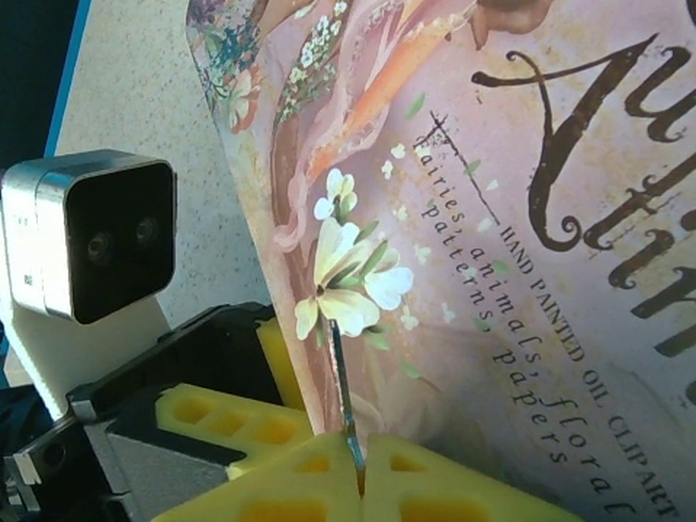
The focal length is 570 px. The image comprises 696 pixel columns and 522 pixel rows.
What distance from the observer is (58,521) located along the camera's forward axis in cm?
14.6

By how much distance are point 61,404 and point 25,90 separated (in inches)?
22.87

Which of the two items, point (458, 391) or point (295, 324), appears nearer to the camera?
point (458, 391)

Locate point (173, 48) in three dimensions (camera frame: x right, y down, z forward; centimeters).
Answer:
(-12.3, -15.0, 40.0)

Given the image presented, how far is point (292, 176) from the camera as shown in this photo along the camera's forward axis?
0.133m

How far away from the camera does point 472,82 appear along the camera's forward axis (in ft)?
0.327

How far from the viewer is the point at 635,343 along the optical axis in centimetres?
7.6

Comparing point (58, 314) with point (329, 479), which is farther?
point (58, 314)

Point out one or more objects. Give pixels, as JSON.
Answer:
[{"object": "key", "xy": [340, 380]}]

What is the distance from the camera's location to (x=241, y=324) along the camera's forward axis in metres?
0.190

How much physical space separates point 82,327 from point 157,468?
0.197ft

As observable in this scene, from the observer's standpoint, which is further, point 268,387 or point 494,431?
point 268,387

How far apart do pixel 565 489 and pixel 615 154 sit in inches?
1.92

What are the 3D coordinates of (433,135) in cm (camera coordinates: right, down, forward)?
(1.6, -2.3, 10.4)

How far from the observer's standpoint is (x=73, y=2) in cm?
61.9

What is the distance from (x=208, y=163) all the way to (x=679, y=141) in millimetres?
300

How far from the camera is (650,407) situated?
74 mm

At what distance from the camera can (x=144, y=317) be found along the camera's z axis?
186 millimetres
